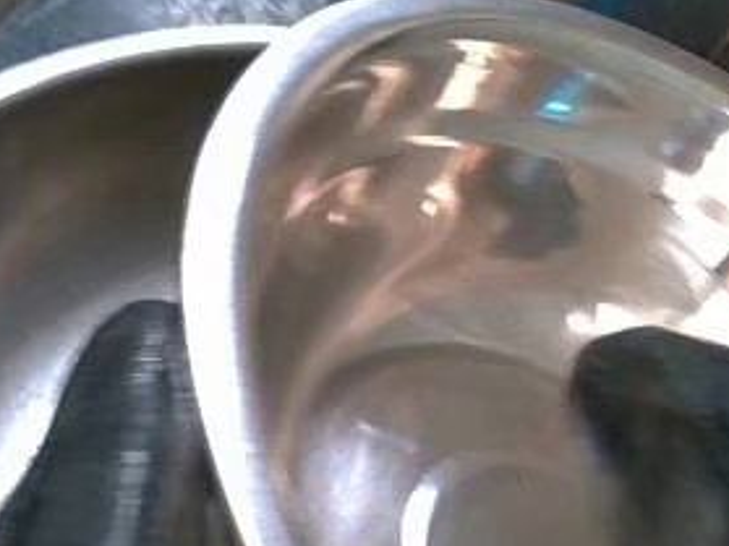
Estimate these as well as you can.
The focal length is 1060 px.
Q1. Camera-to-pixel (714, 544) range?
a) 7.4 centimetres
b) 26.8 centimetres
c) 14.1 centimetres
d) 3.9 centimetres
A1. a

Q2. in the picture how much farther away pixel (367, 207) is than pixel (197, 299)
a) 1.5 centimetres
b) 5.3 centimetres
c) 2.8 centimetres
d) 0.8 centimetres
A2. b

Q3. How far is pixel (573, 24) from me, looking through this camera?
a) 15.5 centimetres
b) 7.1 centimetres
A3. a

